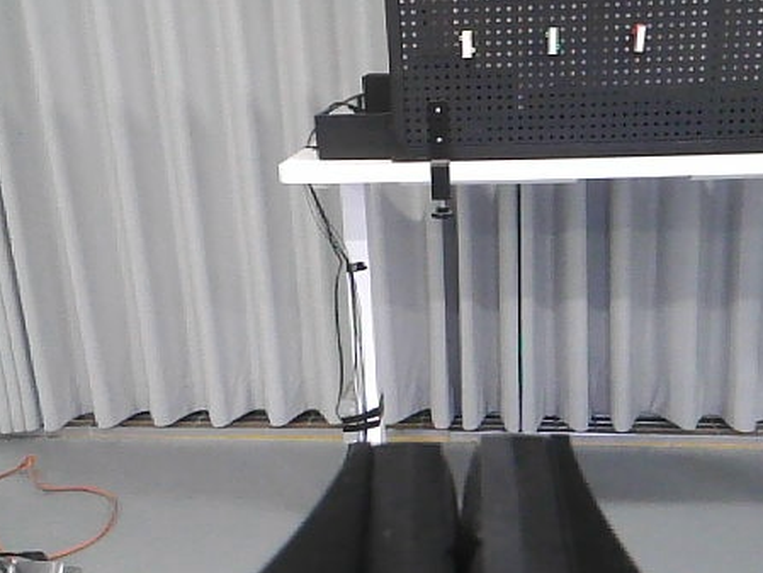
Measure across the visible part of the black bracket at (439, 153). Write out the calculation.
True size: about 17.5 cm
Edges: (437, 102), (442, 218)
Apparent size = sqrt((442 - 437)^2 + (218 - 102)^2) = 116 px
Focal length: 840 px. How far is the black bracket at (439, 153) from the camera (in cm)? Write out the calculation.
Distance = focal length * true size / apparent size = 840 * 17.5 / 116 = 126.7 cm
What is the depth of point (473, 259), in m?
2.060
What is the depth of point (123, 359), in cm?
227.0
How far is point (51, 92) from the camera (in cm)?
204.0
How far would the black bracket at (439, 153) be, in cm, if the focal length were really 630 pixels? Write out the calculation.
Distance = focal length * true size / apparent size = 630 * 17.5 / 116 = 95.0 cm
